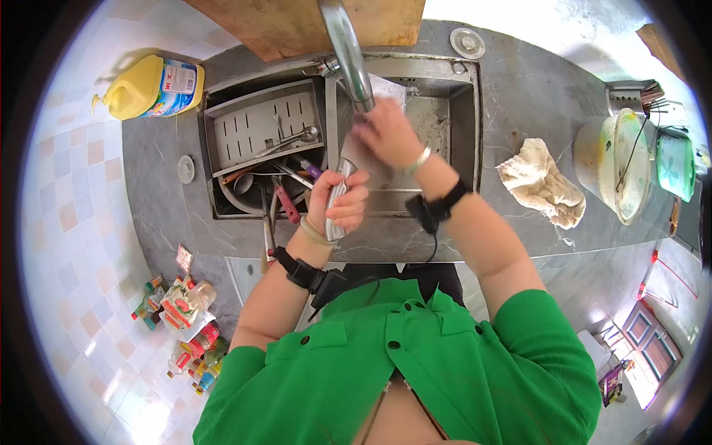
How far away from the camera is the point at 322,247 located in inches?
13.27

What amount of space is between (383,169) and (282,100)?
424 mm

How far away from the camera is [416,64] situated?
0.42 m

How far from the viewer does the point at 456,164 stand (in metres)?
0.67

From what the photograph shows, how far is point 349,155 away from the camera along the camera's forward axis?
345mm

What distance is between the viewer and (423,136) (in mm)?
657

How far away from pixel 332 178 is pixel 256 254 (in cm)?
43.2

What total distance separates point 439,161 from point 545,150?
1.136ft

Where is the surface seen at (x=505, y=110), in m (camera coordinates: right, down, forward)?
(0.315, -0.267, 0.413)

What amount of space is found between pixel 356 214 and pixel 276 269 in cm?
14.7

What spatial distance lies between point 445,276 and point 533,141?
0.43 metres

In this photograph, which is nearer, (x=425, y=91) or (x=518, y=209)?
(x=518, y=209)

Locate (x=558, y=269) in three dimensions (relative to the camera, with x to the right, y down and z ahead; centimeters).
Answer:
(176.3, 41.5, 157.1)

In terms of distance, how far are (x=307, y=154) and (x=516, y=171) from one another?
2.245 feet

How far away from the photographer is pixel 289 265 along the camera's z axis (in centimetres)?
31.8

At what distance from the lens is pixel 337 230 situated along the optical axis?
314 mm

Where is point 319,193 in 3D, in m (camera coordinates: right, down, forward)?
(-0.072, -0.044, 0.316)

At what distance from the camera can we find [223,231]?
0.57 meters

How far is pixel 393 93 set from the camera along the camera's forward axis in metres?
0.38
